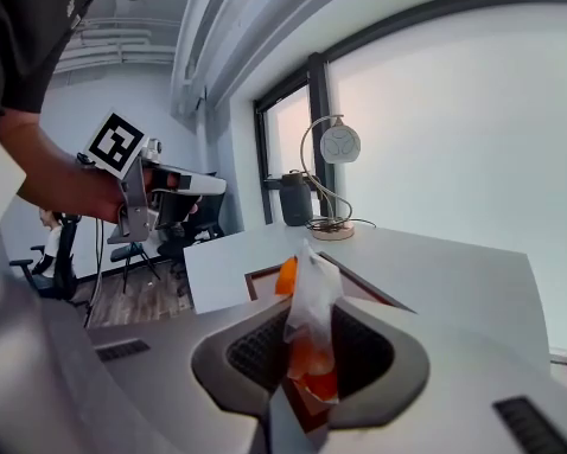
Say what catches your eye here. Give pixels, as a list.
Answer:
- tissue (311, 287)

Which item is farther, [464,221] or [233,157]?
[233,157]

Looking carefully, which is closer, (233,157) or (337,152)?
(337,152)

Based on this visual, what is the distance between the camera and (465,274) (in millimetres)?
256

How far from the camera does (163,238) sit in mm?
2000

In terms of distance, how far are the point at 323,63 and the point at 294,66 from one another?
0.821 ft

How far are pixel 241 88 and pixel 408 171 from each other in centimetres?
149.3

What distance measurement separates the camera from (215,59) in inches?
42.49

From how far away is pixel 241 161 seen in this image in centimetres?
174.2

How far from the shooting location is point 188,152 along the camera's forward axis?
2335 mm

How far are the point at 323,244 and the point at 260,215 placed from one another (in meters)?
1.513

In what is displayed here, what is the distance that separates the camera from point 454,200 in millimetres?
572

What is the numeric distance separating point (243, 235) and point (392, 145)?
0.848 meters

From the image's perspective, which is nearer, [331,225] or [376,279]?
[376,279]

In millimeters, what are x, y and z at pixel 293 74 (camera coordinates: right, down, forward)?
(34, -1169, 1102)

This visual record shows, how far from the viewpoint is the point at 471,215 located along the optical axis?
52.2 cm

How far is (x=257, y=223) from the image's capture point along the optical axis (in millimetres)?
1999

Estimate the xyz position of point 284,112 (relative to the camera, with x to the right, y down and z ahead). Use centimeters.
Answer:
(-2.4, -100.2, 139.5)
